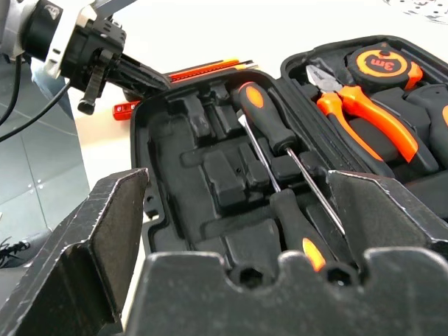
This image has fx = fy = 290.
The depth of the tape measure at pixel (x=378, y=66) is 276 mm.
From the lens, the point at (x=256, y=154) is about 240 mm away.
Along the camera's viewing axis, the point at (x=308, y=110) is 248 mm out.
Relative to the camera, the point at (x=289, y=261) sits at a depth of 52 mm.
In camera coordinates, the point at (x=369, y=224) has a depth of 77 mm.
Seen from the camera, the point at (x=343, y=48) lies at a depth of 302 mm.
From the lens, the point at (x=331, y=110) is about 247 mm away.
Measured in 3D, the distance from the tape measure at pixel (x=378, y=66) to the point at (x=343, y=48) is 44 mm.
